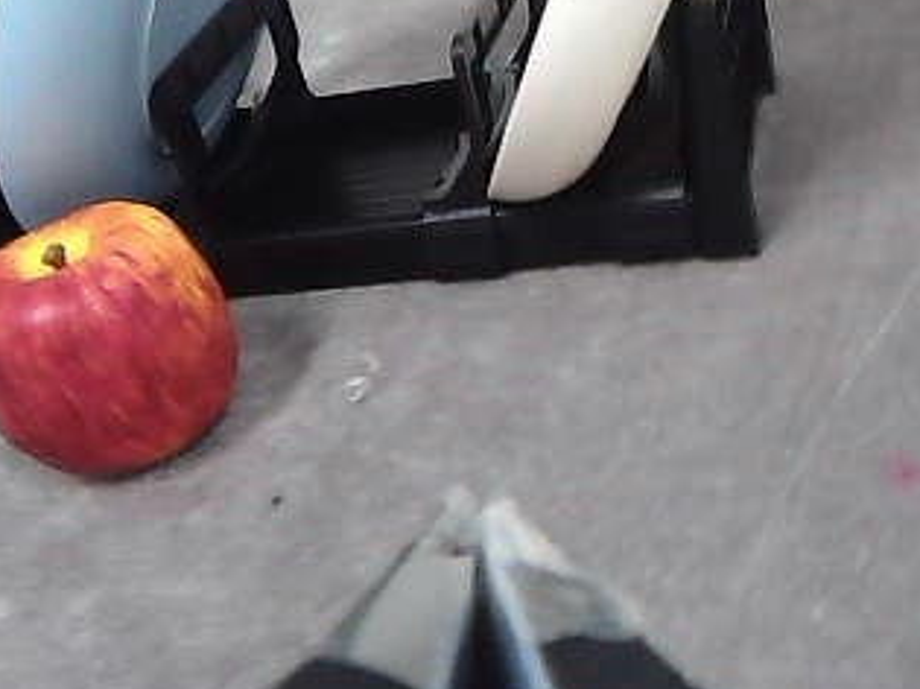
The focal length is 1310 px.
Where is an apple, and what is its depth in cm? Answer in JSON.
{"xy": [92, 328], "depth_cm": 33.9}
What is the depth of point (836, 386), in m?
0.329
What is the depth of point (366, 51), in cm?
60.0
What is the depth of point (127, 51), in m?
0.379
